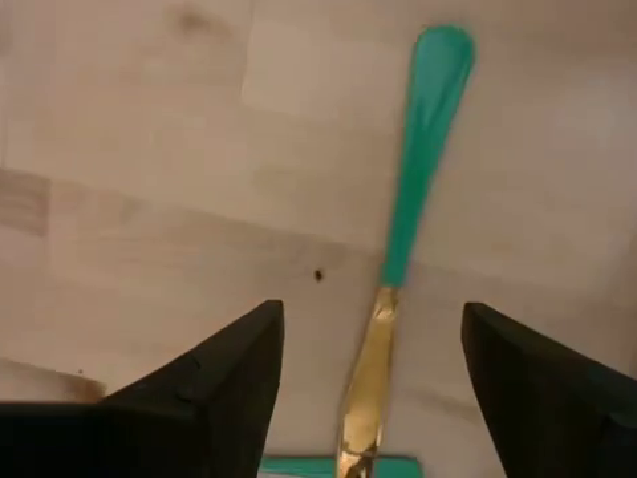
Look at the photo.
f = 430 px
point (175, 101) distance from viewpoint: 7 inches
viewer distance to the knife near (401, 271): 7 inches
camera range to point (288, 181): 7 inches
distance camera to point (486, 82): 6 inches
far object point (523, 344) vs point (309, 223): point (309, 223)
